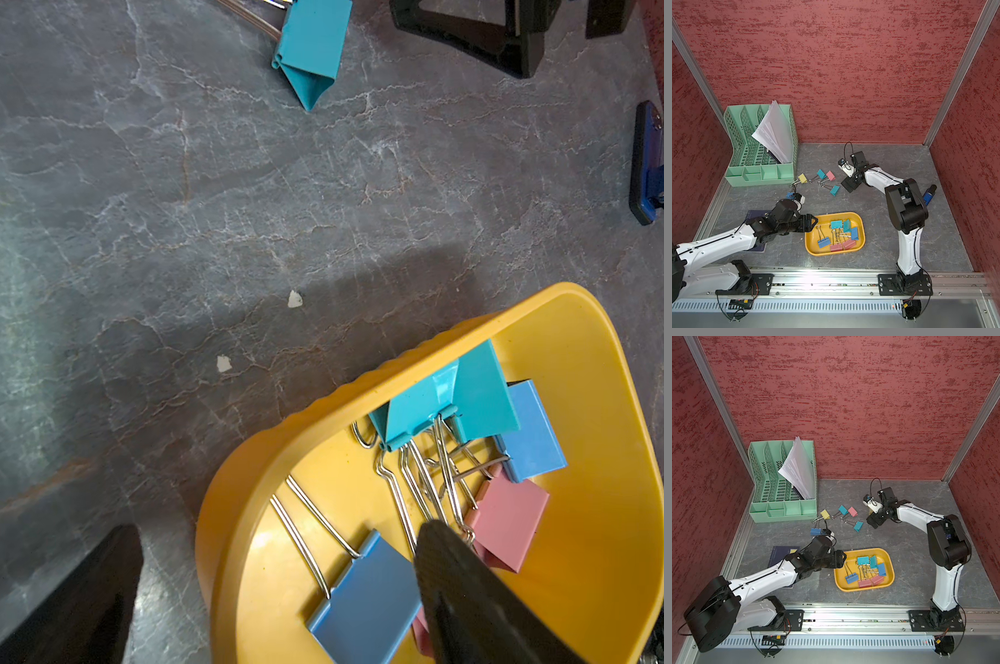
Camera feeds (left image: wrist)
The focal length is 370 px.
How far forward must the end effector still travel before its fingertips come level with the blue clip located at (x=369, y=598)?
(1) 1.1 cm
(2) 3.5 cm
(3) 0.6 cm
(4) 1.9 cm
2
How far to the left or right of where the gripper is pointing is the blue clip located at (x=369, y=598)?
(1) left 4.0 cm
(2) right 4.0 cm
2
